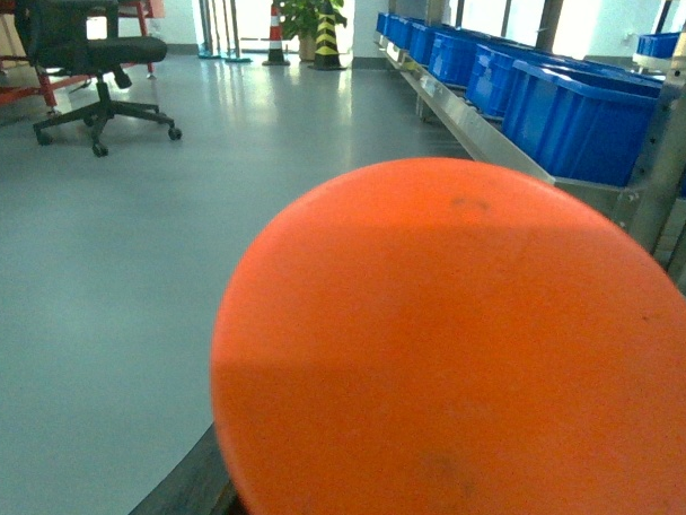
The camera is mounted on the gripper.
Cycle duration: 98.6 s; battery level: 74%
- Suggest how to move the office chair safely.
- Roll it slowly on its casters.
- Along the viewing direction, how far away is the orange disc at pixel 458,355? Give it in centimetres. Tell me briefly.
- Around 6.3 cm.
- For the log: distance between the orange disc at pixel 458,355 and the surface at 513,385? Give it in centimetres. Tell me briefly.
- 0.8 cm
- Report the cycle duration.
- 98.6 s
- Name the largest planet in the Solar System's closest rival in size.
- Saturn
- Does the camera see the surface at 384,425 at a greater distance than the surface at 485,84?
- no
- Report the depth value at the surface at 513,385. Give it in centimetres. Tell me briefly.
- About 6.1 cm.
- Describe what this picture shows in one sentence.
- A large, rounded orange object fills the foreground of a room with a grey floor, a row of blue bins on a metal rack, an office chair, striped cones and a plant.
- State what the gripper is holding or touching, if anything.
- It seems to be holding a smooth, rounded orange object, though the contact isn't clearly visible.
